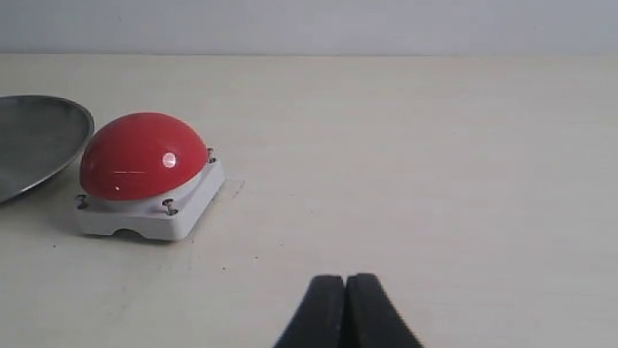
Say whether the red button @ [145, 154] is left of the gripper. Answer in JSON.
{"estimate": true}
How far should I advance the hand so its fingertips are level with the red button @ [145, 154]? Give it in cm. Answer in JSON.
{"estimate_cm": 27.5}
